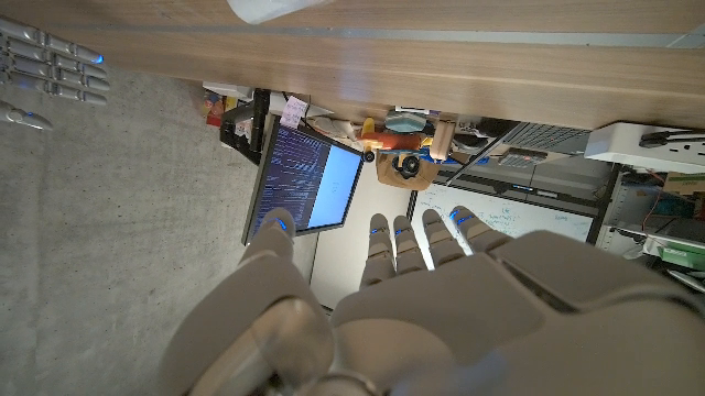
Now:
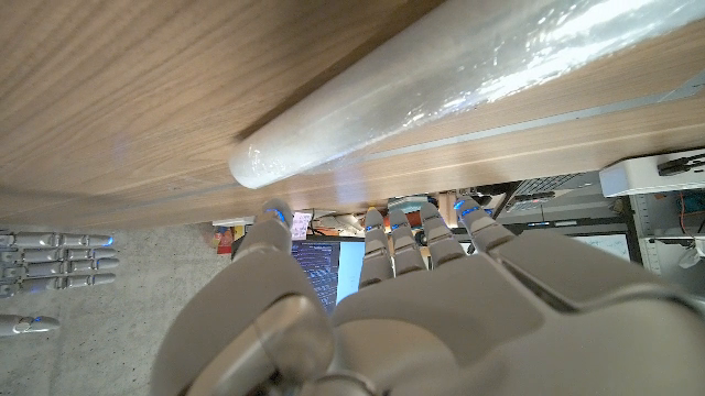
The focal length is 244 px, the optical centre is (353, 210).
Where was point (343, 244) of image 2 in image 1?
[333, 148]
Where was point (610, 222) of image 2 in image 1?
[586, 204]
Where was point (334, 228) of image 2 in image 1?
[328, 132]
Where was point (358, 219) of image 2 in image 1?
[354, 129]
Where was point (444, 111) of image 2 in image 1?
out of view
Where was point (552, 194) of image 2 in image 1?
[545, 155]
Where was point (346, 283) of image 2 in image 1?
[330, 186]
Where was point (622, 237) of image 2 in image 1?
[590, 219]
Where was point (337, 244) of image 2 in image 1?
[328, 146]
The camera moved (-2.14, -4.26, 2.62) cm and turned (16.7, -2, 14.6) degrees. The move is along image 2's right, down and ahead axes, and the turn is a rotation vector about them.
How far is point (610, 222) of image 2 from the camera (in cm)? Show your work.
Match in image 1: (586, 204)
Lens distortion: small
Corrected for the turn = (586, 204) rotated by (-16.7, 2, -14.6) degrees = (602, 214)
Disparity in x = 602 − 610 = -8 px, too small to triangulate
Depth by eye ≈ 156.4 cm
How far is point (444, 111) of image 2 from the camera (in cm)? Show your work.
Match in image 1: out of view, so can't triangulate
Depth by eye ≈ 12.6 cm
